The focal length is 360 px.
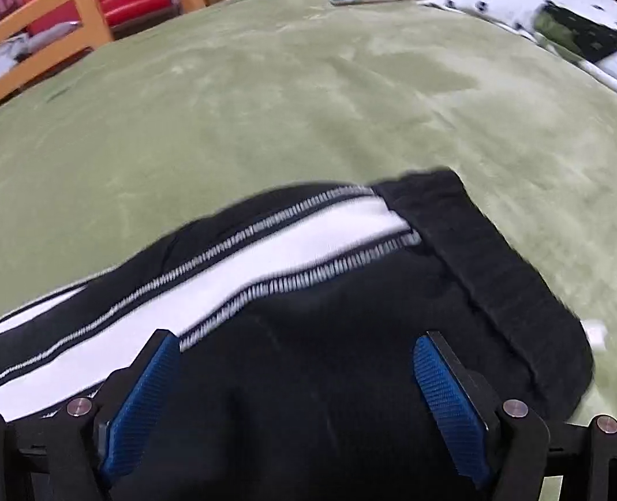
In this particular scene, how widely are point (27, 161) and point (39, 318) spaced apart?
1.345 feet

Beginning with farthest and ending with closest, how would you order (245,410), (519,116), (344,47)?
(344,47), (519,116), (245,410)

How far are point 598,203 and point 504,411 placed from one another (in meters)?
0.264

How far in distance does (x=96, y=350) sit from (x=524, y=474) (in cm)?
19.7

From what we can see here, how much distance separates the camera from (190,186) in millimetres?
305

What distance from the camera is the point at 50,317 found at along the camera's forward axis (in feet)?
0.597

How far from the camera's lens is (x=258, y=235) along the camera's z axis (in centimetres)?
17.7

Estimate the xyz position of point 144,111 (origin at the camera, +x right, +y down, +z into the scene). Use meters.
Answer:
(-0.229, -0.195, 0.434)

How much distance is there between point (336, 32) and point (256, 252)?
517 millimetres

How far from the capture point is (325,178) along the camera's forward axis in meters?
0.283

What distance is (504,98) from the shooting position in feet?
1.108

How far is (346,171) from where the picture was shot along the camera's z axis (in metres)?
0.285

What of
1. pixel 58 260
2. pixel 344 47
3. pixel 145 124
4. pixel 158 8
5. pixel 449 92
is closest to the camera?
pixel 58 260

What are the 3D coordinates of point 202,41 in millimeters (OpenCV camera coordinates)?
(-208, -415, 597)

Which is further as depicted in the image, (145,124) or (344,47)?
(344,47)

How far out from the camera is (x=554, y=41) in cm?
42.8

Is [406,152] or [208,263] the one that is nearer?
[208,263]

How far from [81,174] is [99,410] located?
39.5 cm

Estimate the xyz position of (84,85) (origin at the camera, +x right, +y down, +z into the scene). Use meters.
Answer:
(-0.470, -0.345, 0.582)

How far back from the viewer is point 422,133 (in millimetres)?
305

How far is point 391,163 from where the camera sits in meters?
0.283

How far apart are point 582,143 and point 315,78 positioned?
32.2cm

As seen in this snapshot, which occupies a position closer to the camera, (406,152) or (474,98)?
(406,152)
